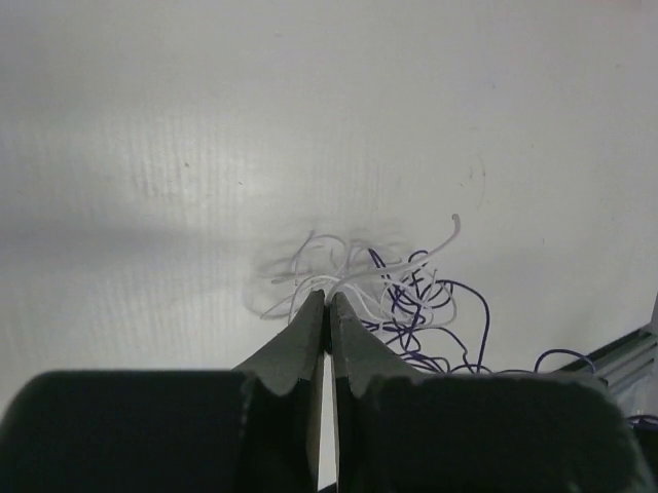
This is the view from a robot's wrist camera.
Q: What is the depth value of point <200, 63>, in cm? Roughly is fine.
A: 19 cm.
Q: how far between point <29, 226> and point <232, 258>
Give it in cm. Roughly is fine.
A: 9 cm.
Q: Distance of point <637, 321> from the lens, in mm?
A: 613 mm.
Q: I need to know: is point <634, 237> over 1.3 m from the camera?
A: No.
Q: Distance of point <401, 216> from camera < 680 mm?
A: Yes.
